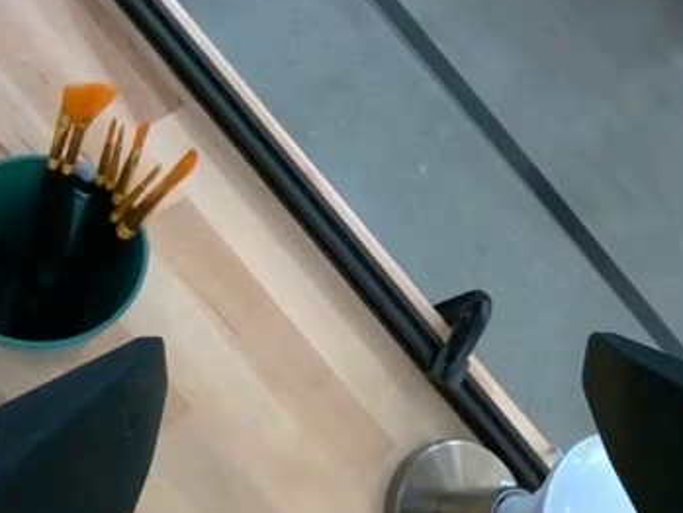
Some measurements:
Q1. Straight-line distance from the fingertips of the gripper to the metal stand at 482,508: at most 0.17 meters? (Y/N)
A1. N

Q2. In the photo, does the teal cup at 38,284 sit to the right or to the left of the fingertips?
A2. Left

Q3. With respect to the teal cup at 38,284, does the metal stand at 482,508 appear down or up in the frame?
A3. Down

